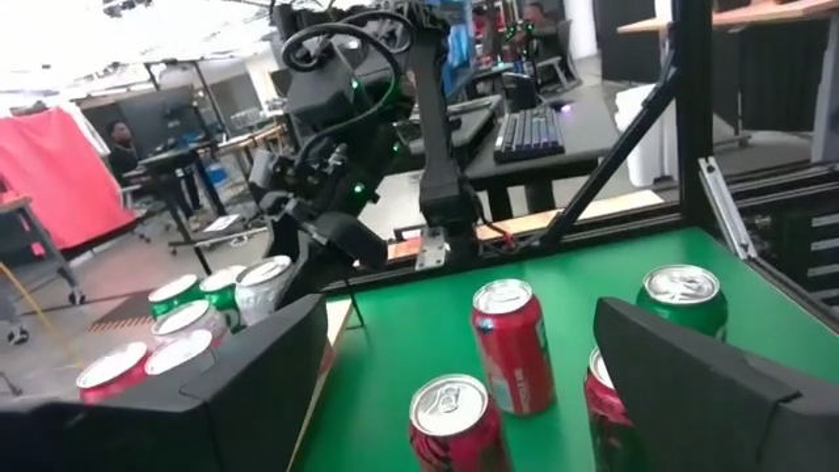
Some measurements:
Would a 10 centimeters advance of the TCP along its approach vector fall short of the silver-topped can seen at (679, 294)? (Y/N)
Y.

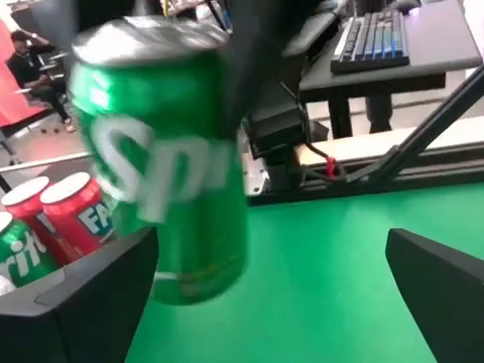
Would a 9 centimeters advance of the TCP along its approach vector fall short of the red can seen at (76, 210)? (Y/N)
Y.

